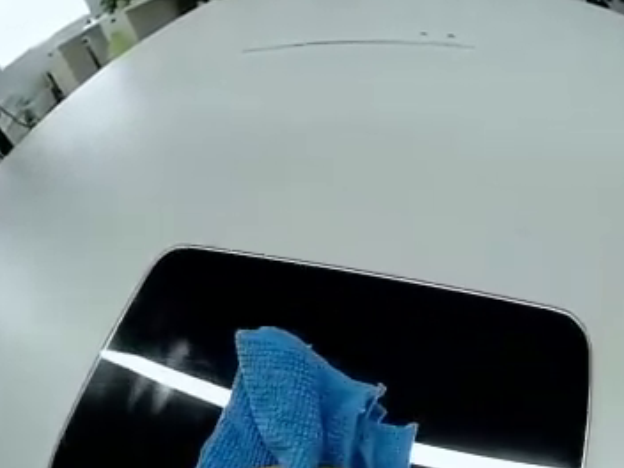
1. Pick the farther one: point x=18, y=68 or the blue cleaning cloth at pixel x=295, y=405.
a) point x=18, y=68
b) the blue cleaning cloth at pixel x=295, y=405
a
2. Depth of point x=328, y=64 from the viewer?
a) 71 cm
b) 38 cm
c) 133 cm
b
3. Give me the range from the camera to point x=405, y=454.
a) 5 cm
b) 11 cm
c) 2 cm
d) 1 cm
b
